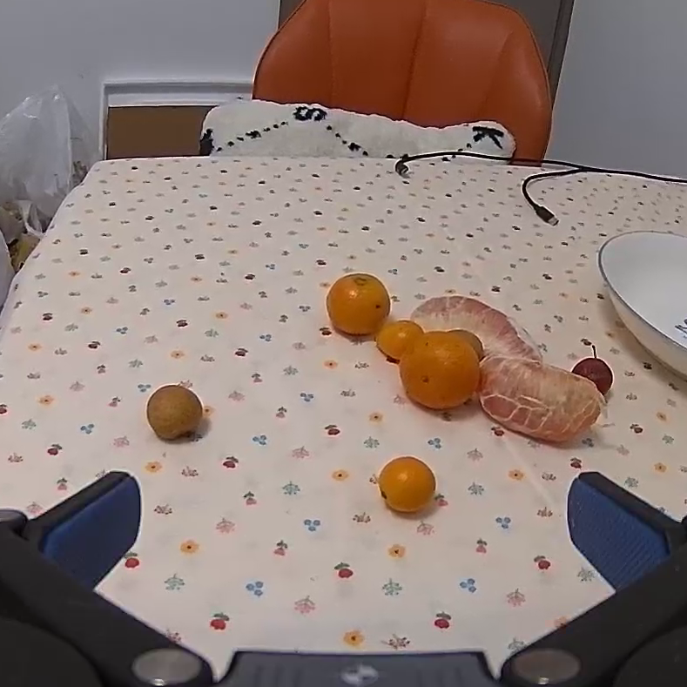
Operator: Would the brown round fruit at pixel column 172, row 408 turn out too wide for fingers spreading to 6.8 cm?
Robot: No
Operator: Using the brown round fruit at pixel column 172, row 408 as the baseline, is the dotted cloth at pixel column 172, row 271 farther from the camera or closer to it?
Robot: farther
Operator: Which vertical direction in the image is the brown round fruit at pixel column 172, row 408 from the dotted cloth at pixel column 172, row 271? Answer up or down.
Robot: down
